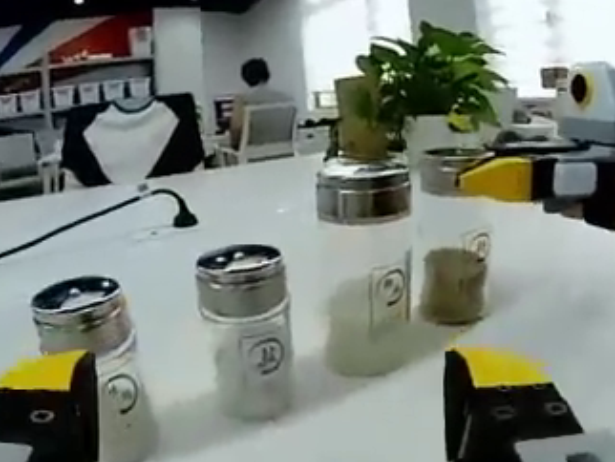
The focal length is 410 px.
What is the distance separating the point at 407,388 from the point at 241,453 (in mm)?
101

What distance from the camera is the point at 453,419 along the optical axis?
0.302ft

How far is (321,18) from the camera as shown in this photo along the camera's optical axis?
12.312ft

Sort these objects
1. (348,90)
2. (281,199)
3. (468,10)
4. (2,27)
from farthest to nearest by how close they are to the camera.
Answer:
1. (2,27)
2. (468,10)
3. (348,90)
4. (281,199)

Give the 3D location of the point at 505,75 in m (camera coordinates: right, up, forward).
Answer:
(1.314, 0.963, 2.245)

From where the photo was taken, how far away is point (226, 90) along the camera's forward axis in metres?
5.144

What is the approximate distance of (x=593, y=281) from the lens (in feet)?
0.995

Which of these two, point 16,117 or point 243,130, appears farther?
point 16,117

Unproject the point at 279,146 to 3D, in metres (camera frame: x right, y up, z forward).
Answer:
(-0.193, 0.596, 2.767)

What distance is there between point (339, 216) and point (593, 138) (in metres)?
0.216

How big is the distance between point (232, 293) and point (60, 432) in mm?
114

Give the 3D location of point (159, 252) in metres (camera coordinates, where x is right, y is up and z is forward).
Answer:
(-0.182, -0.030, 0.472)

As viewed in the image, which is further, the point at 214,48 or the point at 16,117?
the point at 214,48

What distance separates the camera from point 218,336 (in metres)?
0.187

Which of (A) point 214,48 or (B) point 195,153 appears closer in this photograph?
(B) point 195,153

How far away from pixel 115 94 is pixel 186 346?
16.407 feet

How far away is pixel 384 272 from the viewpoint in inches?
8.46

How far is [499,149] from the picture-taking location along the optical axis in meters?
0.261

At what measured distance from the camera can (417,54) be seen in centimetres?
92.1

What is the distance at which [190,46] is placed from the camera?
4755mm

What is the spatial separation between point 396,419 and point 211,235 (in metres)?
0.394

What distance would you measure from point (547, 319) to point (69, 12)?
5831 millimetres

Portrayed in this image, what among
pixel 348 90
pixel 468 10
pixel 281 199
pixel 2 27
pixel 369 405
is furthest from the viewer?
pixel 2 27
